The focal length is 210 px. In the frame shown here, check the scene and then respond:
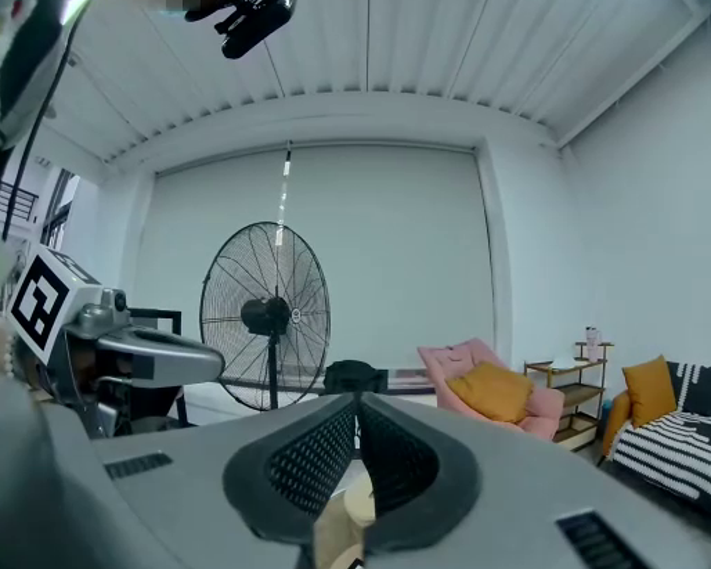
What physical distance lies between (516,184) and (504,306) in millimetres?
1015

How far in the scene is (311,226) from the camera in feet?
5.169

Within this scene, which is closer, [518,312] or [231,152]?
[518,312]

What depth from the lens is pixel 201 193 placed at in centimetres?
166.0

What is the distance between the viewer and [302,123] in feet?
4.998

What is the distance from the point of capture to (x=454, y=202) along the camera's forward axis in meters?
1.573

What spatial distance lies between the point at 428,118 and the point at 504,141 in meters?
0.733

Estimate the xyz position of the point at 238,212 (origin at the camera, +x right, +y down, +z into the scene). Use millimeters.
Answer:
(-986, -616, 1615)

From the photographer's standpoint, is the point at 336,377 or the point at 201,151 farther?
the point at 201,151

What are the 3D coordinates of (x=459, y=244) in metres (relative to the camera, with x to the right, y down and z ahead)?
(0.811, -0.321, 1.523)

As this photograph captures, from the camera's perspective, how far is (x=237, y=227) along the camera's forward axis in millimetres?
1597

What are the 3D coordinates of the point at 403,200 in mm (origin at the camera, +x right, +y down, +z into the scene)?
(373, -671, 1583)

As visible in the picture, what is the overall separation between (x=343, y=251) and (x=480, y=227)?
1128 millimetres

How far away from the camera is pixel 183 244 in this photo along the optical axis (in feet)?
5.239

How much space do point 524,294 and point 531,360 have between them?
486 millimetres

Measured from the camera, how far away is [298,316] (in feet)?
2.835

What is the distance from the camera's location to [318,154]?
5.449 ft

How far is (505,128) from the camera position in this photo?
4.557ft

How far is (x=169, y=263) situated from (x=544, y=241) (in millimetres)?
3205

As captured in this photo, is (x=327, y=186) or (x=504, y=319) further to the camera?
(x=327, y=186)

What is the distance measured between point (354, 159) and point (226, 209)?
1.177m
